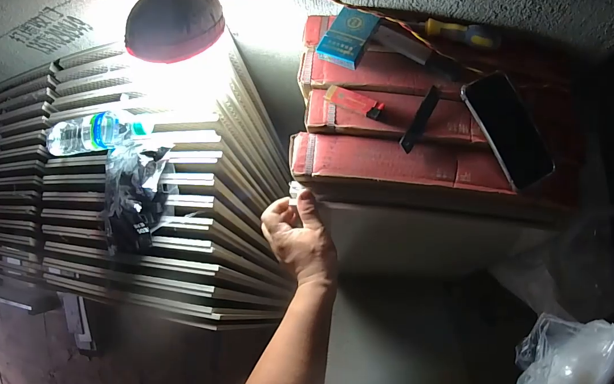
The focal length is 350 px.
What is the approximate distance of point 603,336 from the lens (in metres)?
0.197

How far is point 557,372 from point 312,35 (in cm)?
50.7

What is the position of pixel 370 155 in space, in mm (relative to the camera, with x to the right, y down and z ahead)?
(81, -48, 448)

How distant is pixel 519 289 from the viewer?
65.0 centimetres

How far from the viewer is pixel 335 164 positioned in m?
0.451

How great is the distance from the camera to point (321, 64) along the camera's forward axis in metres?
0.476

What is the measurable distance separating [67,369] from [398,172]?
6.271ft

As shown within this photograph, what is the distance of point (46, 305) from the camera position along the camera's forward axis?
1.392 metres

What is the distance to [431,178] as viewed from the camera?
429 millimetres

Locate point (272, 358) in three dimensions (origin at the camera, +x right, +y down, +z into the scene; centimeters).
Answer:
(-4.1, 18.7, 36.9)

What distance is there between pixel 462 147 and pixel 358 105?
147 mm

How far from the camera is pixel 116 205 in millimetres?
471

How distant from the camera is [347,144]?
1.487 feet

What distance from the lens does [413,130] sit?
0.438 metres

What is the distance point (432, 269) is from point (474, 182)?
0.548 m

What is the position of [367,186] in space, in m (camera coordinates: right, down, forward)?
(0.077, -0.007, 0.449)
